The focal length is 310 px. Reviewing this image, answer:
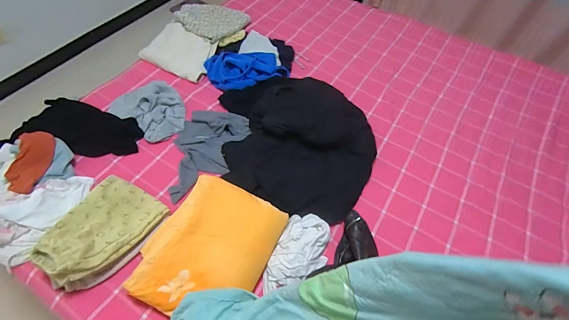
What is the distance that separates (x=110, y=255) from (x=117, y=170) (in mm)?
326

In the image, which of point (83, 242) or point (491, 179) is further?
point (491, 179)

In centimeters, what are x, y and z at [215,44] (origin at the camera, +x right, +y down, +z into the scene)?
(-29.2, -48.9, 131.6)

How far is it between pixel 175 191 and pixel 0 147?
588 mm

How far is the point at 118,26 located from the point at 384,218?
218.3cm

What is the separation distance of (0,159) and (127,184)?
389mm

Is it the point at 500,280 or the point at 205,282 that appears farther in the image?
the point at 205,282

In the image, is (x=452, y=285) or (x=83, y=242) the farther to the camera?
(x=83, y=242)

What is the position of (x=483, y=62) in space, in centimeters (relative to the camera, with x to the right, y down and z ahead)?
(88.9, -43.3, 138.3)

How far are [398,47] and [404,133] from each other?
1.631 feet

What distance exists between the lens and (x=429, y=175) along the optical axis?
108.5cm

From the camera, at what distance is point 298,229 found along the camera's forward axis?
0.908m

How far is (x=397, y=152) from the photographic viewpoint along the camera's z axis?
1133 mm

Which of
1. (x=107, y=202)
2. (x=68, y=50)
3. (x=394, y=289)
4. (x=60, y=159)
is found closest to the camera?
(x=394, y=289)

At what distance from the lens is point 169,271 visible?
77.5cm

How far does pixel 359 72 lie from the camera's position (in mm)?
1355

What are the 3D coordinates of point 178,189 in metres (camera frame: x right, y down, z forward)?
(-0.339, 0.095, 0.989)

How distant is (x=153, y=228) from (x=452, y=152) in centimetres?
104.4

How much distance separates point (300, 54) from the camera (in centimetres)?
139.7

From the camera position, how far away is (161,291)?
30.09 inches

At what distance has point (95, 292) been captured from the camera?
812 millimetres

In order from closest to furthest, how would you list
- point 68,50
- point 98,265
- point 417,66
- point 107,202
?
point 98,265 < point 107,202 < point 417,66 < point 68,50

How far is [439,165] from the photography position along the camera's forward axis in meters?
1.102
